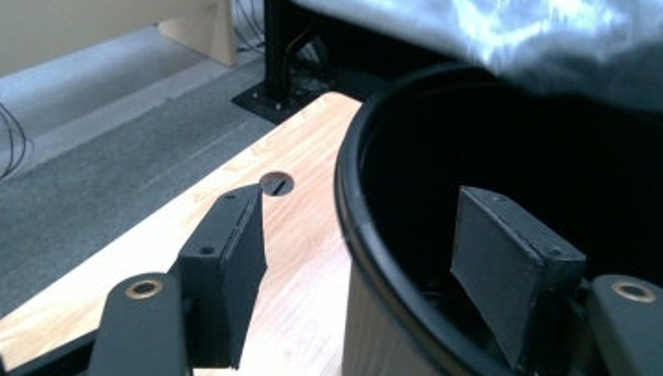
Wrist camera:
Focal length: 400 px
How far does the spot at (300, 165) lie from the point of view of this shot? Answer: 586 mm from the camera.
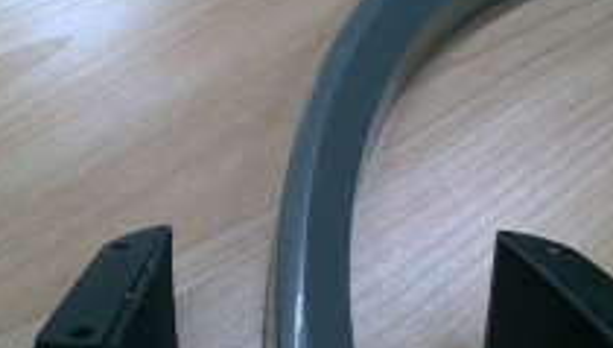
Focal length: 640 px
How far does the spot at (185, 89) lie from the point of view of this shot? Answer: 140 mm from the camera.
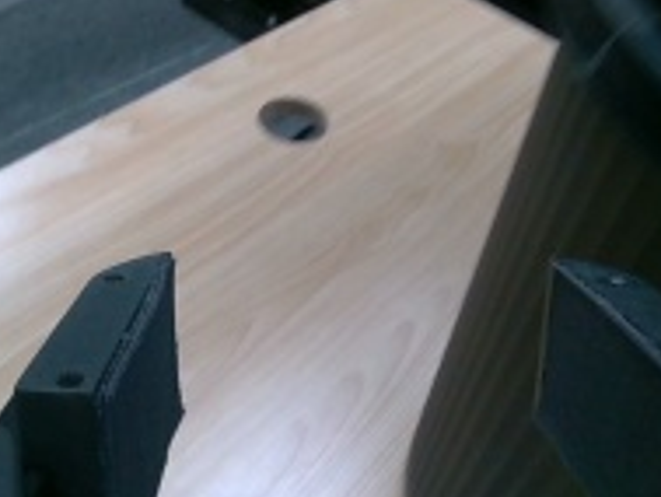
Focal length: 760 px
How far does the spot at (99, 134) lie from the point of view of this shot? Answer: 497 mm from the camera.
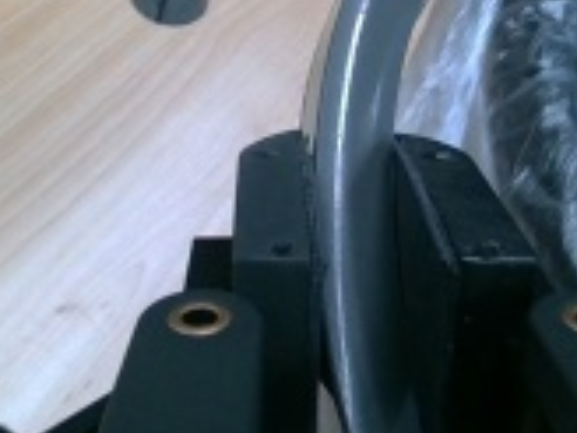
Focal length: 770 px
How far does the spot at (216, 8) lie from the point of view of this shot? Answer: 472 mm from the camera.
